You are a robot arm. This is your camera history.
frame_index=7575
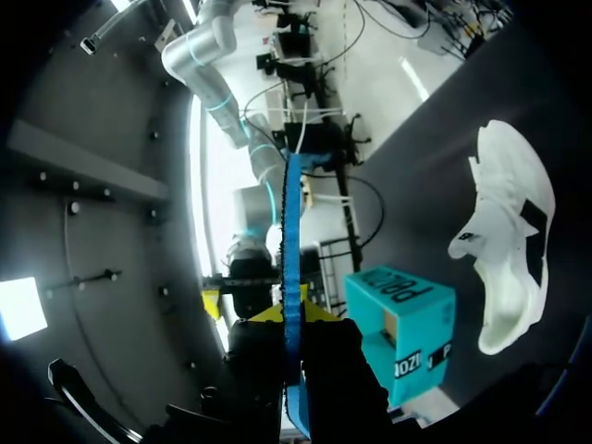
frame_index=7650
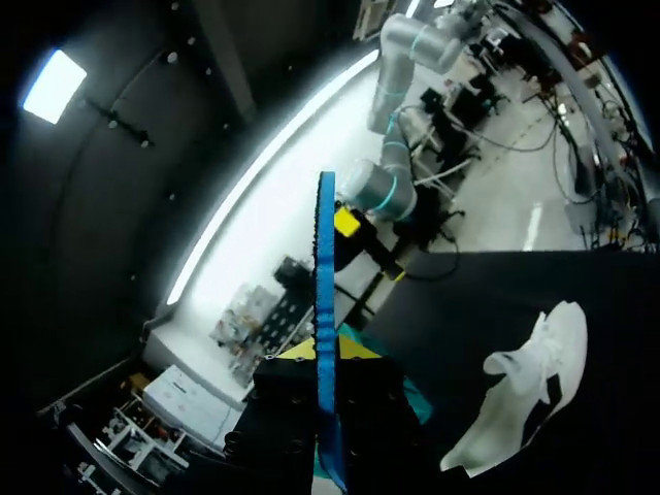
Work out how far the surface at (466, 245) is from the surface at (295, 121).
2.83 m
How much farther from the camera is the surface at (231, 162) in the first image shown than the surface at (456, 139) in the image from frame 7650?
0.71 m
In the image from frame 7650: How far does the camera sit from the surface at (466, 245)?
1.77 m
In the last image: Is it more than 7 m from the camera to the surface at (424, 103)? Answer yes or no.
no
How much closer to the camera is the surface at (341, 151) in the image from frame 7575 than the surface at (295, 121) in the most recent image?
0.52 m
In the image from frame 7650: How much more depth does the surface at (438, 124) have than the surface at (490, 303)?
1.94 m
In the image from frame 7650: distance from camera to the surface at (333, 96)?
3.19 m
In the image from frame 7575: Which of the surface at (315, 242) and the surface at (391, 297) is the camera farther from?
the surface at (315, 242)
